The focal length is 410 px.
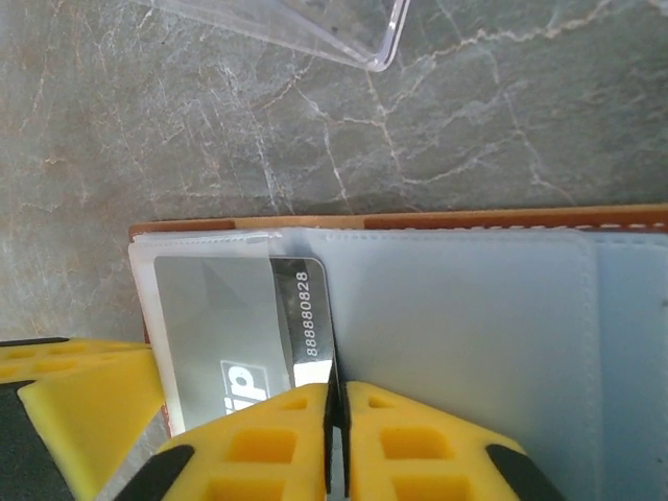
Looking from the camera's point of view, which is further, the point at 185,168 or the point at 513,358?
the point at 185,168

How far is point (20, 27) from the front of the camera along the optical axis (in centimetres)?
17.5

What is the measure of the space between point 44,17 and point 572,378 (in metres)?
0.21

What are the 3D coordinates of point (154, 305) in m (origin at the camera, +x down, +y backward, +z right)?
(0.017, -0.119, -0.054)

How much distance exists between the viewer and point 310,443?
6.5 centimetres

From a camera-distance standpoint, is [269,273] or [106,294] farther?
[106,294]

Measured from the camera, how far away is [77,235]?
18.6 cm

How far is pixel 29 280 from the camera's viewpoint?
251 mm

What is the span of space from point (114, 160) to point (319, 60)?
0.10m

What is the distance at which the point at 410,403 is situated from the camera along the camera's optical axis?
0.08 m

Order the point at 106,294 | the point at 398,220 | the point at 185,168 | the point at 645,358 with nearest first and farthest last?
1. the point at 645,358
2. the point at 398,220
3. the point at 185,168
4. the point at 106,294

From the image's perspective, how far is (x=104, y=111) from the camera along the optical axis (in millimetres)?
145

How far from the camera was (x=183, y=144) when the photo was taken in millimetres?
120

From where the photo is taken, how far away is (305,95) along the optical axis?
0.09 meters

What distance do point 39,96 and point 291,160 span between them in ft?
0.51

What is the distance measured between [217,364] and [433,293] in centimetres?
6.6

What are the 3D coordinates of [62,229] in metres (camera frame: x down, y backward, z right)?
(-0.009, -0.197, -0.135)

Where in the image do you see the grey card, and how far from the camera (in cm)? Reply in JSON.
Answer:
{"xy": [241, 312], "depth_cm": 10.0}
